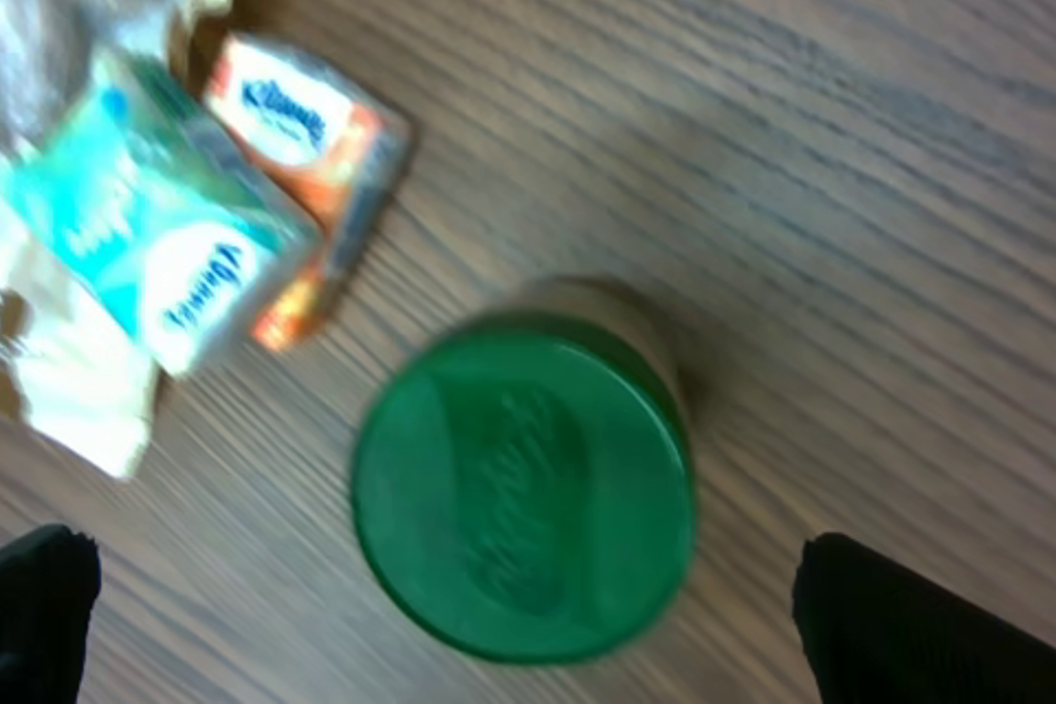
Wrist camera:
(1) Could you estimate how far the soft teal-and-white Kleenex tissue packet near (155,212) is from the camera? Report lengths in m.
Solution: 0.171 m.
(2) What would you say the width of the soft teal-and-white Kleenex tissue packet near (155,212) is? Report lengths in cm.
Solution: 6.6 cm.
